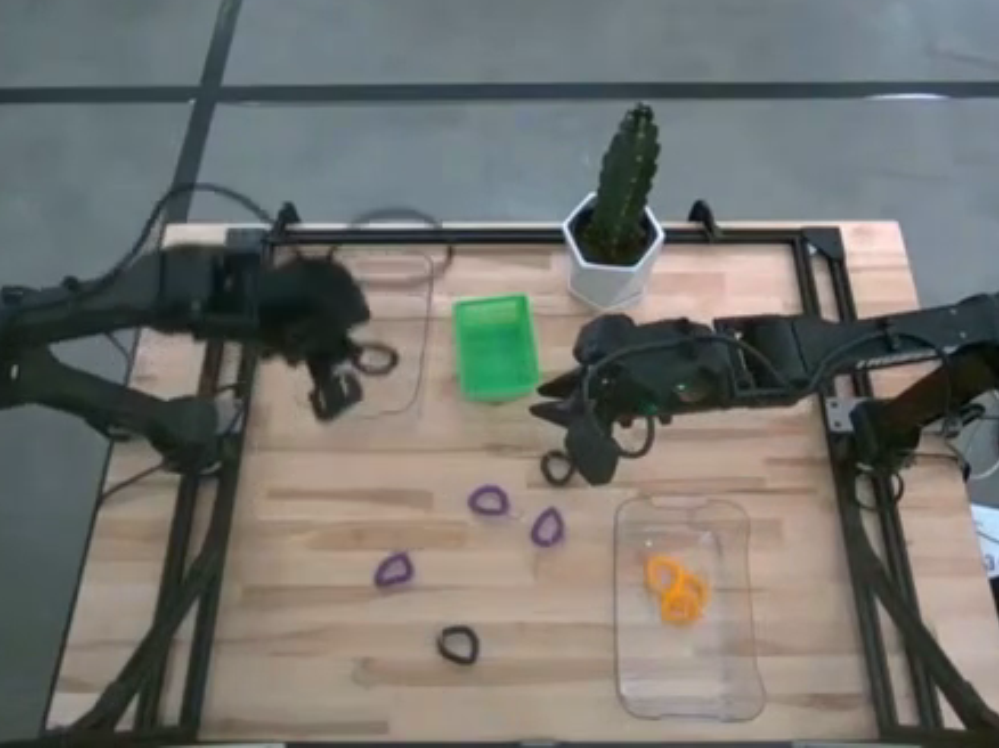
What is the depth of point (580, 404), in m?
0.71
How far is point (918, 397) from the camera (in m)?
0.82
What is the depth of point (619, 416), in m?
0.71
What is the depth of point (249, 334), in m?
0.68
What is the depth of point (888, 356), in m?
0.63
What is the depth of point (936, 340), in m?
0.62
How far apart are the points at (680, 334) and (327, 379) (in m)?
0.37
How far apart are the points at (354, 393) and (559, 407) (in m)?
0.21
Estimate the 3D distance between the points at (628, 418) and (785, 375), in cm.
15.9
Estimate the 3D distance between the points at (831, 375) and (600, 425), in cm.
20.3
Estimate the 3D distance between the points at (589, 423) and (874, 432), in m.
0.43
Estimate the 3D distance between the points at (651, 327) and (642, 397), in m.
0.10
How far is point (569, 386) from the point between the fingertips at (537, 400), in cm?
3.7
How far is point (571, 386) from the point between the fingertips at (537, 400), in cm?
4.0
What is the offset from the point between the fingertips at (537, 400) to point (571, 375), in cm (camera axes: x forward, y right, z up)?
-1.4, 3.5, 2.7
